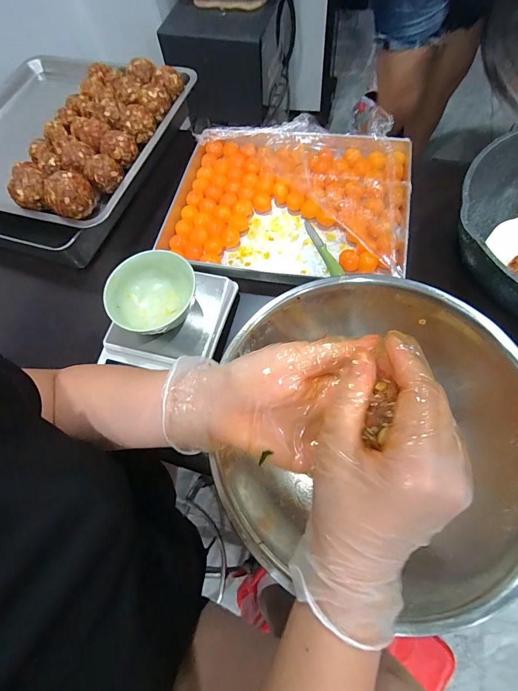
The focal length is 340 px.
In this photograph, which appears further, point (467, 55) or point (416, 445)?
point (467, 55)

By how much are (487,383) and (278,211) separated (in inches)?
15.69

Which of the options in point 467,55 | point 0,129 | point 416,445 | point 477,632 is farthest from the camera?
point 467,55

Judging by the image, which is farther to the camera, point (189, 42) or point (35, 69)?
point (189, 42)

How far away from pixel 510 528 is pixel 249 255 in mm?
451

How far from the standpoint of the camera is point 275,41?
46.41 inches

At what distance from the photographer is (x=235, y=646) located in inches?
14.34

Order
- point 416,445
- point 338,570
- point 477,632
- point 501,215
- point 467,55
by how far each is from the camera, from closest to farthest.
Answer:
point 416,445 → point 338,570 → point 501,215 → point 477,632 → point 467,55

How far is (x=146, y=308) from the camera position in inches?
17.56

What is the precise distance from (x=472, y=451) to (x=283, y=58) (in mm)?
1594

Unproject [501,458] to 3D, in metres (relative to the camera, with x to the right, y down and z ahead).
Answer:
(0.239, 0.110, 0.337)

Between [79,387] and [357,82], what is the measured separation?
7.845 ft

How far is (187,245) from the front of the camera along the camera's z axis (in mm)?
542

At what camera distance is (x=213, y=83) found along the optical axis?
1.103m

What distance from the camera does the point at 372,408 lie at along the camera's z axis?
192 millimetres

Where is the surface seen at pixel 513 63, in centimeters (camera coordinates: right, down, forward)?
(68.9, -76.5, 88.3)

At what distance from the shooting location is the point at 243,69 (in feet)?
3.546

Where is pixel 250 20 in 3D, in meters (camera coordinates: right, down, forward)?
(-0.029, -1.051, 1.048)

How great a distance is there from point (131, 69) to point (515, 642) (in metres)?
1.620

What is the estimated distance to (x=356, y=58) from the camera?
2.082m

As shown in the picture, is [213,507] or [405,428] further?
[213,507]

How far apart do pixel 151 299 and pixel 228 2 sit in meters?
1.243

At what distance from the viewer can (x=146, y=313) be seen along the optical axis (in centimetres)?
44.6
